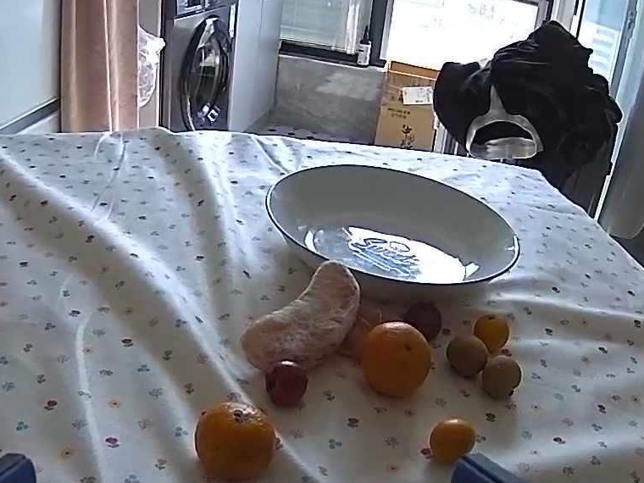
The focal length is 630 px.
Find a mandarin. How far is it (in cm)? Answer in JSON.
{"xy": [235, 439], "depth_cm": 30.2}
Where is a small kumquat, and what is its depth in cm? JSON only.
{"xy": [452, 439], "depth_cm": 32.5}
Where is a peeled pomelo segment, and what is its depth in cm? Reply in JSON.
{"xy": [303, 324], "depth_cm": 38.8}
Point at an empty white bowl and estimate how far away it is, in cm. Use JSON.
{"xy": [395, 235], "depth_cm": 54.2}
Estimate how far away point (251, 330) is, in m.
0.390
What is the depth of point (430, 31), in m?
2.812
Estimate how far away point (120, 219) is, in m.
0.539
